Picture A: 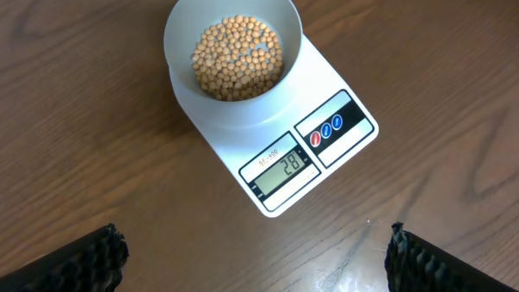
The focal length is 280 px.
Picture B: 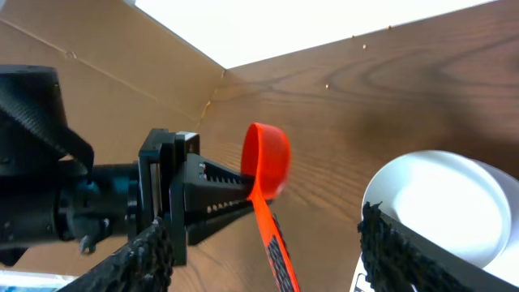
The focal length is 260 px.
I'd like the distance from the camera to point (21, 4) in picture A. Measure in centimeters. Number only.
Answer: 34.5
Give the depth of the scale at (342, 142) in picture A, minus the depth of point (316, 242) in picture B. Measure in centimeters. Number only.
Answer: -11.6
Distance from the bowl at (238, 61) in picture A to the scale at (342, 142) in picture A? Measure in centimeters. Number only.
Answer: 13.2
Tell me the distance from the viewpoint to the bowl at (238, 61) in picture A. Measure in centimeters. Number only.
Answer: 27.1
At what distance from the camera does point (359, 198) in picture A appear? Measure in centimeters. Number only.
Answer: 29.6
